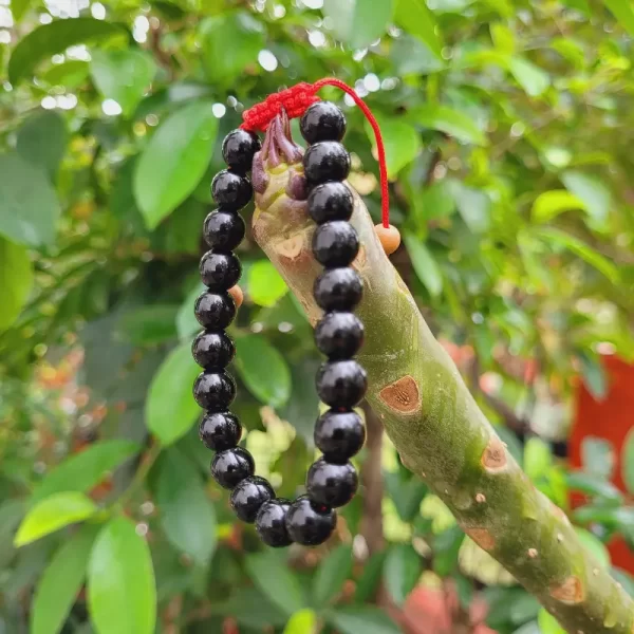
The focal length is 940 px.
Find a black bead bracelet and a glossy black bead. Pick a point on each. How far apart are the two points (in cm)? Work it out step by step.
Black bead bracelet: pixel (329, 336), depth ≈ 14.2 cm
Glossy black bead: pixel (339, 435), depth ≈ 14.7 cm
Gap across the image ≈ 1.6 cm
Depth gap = 14.7 - 14.2 = 0.5 cm
Total distance = sqrt(gap across the image^2 + depth gap^2) = sqrt(1.6^2 + 0.5^2) = 1.7 cm
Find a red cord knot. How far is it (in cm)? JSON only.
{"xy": [276, 105], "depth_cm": 15.6}
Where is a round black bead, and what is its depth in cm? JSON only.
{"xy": [310, 522], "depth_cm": 15.0}
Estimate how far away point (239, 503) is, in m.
0.163
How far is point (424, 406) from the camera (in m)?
0.163
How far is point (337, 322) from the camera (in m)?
0.142
